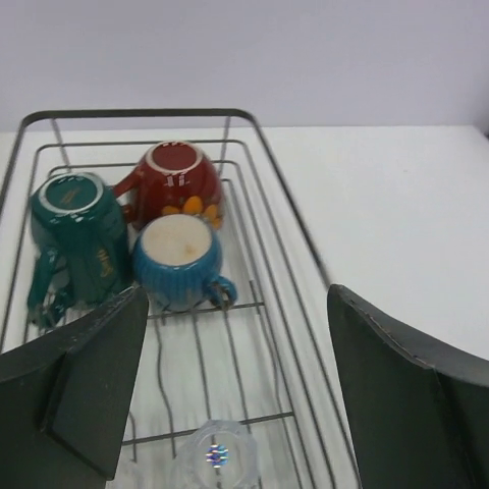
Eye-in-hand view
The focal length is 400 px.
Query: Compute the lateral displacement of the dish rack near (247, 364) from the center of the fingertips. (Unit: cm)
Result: right: 1.1 centimeters
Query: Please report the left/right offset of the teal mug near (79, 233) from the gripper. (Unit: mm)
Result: left: 121 millimeters
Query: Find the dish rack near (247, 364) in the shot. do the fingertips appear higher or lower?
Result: higher
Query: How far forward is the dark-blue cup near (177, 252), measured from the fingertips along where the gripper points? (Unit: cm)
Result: 13.8 centimeters
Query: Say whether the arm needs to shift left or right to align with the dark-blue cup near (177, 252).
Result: left
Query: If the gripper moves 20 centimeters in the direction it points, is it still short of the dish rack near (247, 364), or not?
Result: no
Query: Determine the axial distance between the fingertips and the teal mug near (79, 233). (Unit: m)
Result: 0.122 meters
